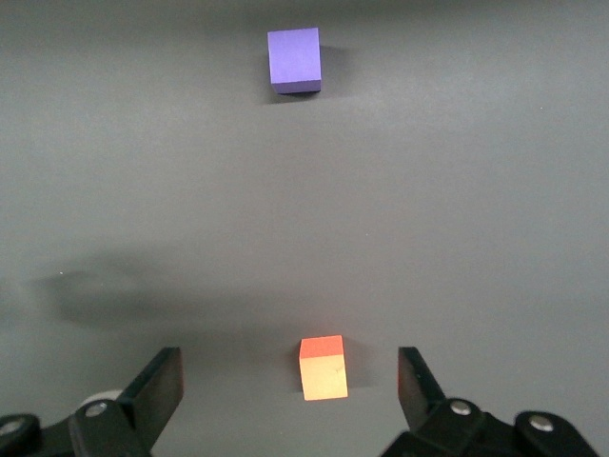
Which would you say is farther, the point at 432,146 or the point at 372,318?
the point at 372,318

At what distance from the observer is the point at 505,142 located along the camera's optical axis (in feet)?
1.641

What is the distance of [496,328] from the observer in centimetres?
54.1

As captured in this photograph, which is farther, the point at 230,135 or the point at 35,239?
the point at 35,239

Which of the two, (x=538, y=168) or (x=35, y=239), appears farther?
(x=35, y=239)

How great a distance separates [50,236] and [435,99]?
593mm

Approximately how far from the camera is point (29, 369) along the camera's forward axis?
1.922ft

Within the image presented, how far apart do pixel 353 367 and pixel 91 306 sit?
1.356 feet

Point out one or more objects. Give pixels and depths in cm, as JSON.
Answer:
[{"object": "orange block", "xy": [323, 367], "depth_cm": 50.3}, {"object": "purple block", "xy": [294, 59], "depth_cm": 44.0}]

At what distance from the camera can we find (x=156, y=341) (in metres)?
0.568

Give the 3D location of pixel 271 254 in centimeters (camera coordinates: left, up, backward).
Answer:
(5.1, -3.6, -53.9)

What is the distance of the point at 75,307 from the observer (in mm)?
566

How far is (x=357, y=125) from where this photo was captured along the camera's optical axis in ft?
1.659

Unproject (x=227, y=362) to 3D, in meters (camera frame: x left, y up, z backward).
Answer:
(0.122, -0.205, -0.568)

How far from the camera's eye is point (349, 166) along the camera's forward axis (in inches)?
20.26

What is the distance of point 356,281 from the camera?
0.539 meters

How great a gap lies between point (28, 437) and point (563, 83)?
0.622 metres

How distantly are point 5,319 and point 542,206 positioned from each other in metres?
0.826
